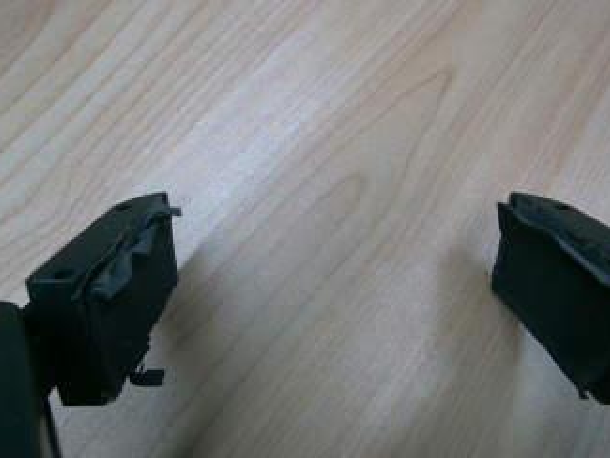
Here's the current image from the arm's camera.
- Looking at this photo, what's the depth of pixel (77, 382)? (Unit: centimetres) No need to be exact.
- 6 centimetres
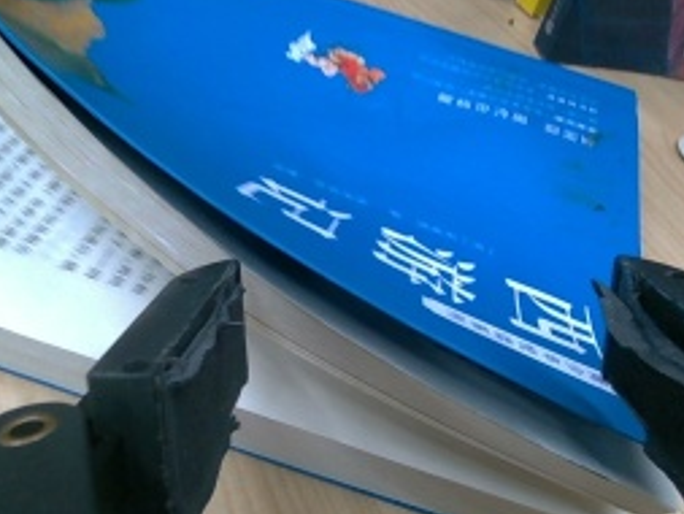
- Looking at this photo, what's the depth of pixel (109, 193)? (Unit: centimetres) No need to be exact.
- 13 centimetres
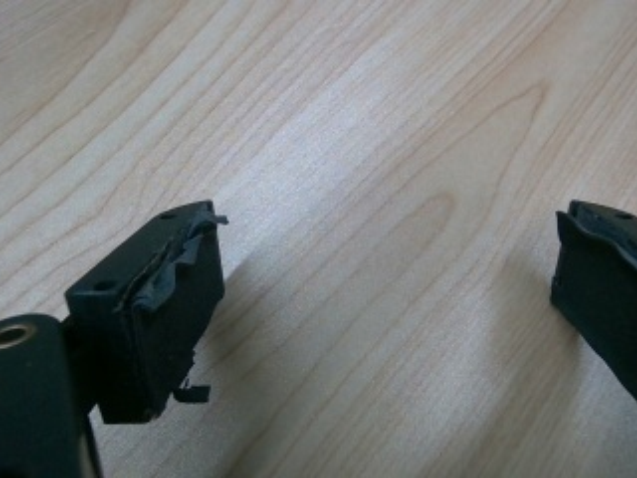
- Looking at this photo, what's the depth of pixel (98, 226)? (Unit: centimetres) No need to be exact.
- 11 centimetres
